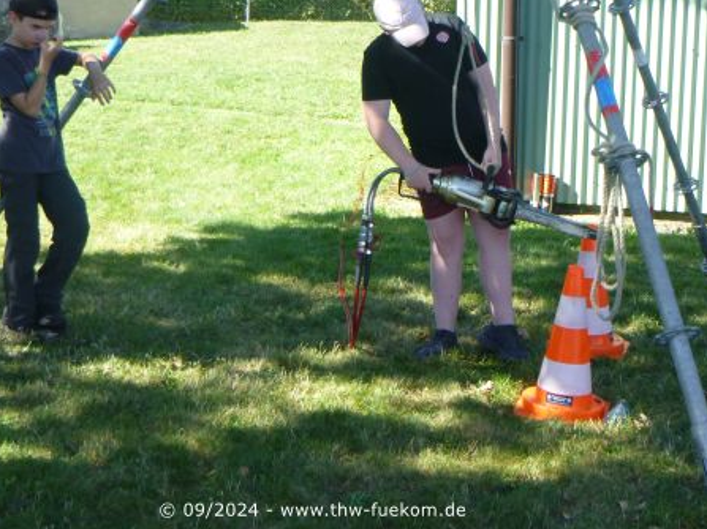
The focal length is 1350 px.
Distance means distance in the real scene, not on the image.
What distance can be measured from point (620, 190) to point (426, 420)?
46.2 inches

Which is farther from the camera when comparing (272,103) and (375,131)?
(272,103)

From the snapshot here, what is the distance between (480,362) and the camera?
5.91 meters

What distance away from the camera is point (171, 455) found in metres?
4.81

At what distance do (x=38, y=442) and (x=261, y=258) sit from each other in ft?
10.1

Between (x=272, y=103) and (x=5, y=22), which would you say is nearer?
(x=272, y=103)

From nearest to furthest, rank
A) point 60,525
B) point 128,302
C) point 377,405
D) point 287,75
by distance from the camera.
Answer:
point 60,525, point 377,405, point 128,302, point 287,75

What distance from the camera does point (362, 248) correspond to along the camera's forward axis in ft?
19.4

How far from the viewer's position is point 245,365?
19.2ft

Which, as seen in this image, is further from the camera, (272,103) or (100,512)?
(272,103)

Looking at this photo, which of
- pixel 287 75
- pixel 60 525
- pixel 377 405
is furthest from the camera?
pixel 287 75

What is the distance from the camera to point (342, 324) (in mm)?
6546

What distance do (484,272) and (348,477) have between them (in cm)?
155

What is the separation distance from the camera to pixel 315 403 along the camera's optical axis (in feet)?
17.6

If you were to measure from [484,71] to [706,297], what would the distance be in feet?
6.80

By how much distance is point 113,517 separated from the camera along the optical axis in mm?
4325

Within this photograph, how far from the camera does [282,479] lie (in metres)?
4.63

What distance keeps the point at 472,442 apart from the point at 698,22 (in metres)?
4.93

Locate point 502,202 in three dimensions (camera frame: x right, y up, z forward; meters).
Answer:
(0.61, 0.25, 5.58)

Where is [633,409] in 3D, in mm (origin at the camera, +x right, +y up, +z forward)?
(1090, -565, 5392)

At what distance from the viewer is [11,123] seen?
19.2 ft

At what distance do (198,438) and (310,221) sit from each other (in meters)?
4.00

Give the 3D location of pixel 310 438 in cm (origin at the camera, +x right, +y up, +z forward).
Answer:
(-16, -64, 502)
